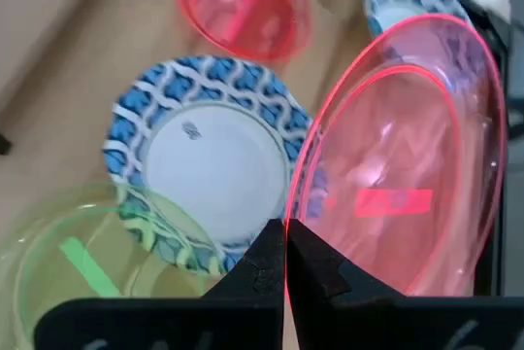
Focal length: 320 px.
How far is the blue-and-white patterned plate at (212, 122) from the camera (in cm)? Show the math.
True size ≈ 14.4 cm
Edges: (166, 197), (273, 72)
Apparent size = √((273 − 166)² + (197 − 72)²) = 165 px
Depth = focal length × true size / apparent size = 320 × 14.4 / 165 = 27.9 cm
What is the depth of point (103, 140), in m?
0.262
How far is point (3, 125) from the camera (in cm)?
24.0
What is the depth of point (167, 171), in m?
0.271
